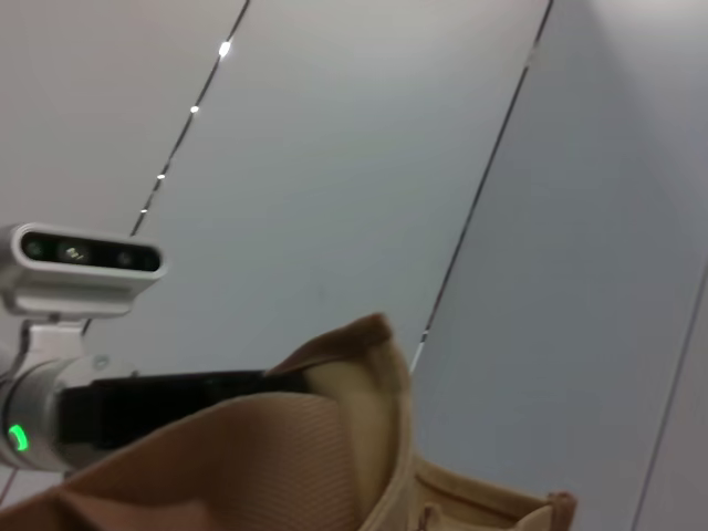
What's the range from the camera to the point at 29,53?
28.5 inches
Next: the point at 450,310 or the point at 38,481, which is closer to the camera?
the point at 38,481
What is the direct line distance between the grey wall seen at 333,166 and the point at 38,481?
19.5 inches
